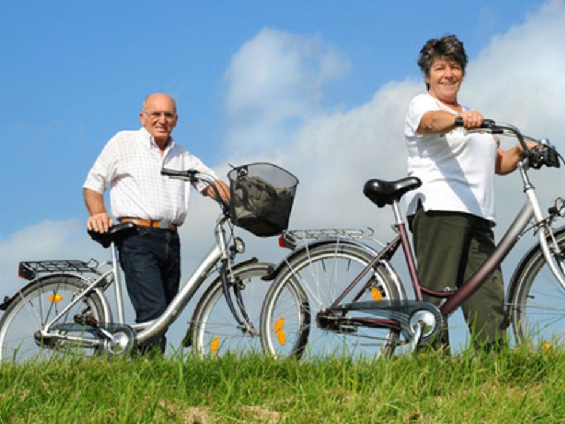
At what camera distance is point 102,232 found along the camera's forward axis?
23.9 feet

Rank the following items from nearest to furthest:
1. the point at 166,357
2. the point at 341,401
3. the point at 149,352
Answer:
1. the point at 341,401
2. the point at 166,357
3. the point at 149,352

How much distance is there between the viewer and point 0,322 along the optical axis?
7974 millimetres

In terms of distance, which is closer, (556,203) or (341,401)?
(341,401)

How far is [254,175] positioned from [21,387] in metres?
2.07

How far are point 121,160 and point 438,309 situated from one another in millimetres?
2842

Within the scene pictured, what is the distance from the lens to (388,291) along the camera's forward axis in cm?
607

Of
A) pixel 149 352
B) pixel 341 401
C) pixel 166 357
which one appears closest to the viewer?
pixel 341 401

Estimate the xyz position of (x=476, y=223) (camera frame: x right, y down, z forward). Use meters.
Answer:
(1.29, 0.07, 6.29)

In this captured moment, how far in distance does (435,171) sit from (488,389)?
156cm

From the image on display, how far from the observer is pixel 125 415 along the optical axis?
15.5 feet

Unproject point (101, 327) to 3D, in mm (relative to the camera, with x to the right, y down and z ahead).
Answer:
(-1396, 889, 7383)

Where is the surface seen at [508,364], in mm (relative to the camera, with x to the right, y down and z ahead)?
(1302, 875, 5454)

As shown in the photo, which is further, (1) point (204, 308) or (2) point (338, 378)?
(1) point (204, 308)

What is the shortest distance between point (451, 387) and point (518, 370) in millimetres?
494

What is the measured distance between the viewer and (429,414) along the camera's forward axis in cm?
467

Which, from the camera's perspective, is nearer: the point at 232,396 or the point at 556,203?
the point at 232,396

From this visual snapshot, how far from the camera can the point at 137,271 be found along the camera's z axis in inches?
283

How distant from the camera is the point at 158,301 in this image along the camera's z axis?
7.22 m

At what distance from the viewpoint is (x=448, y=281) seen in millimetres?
6216

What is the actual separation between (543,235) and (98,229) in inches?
130

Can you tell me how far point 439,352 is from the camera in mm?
5598

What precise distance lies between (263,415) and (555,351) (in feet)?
6.24
